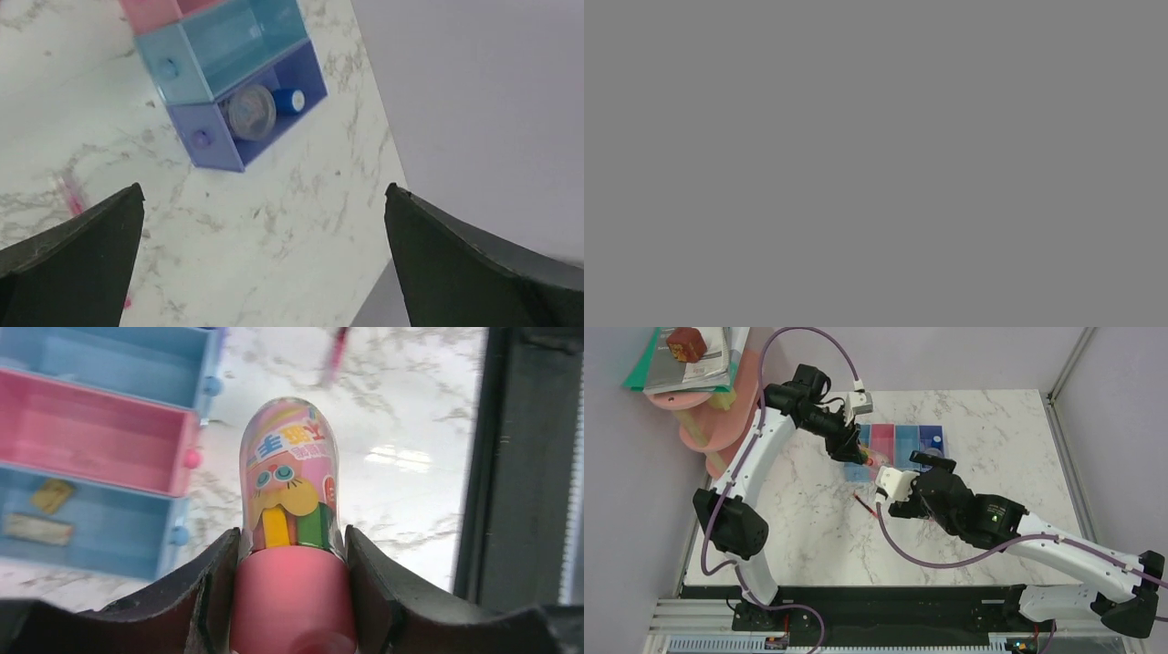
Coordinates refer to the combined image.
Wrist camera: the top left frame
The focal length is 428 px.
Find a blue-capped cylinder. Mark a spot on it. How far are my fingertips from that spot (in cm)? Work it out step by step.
Where the fingertips would meet: at (262, 195), depth ≈ 14.9 cm
Blue-capped cylinder: at (289, 101), depth ≈ 47.3 cm
Forward = object depth - fingertip depth = 47.3 - 14.9 = 32.4 cm
Right of the fingertips ≈ 2.6 cm
Down from the fingertips ≈ -5.8 cm
Distance = √(forward² + right² + down²) = √(32.4² + 2.6² + (-5.8)²) = 33.0 cm
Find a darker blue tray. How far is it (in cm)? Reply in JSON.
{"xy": [206, 144], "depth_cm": 41.8}
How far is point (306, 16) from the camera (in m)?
0.60
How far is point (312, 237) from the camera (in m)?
0.60
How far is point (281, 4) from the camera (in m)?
0.48
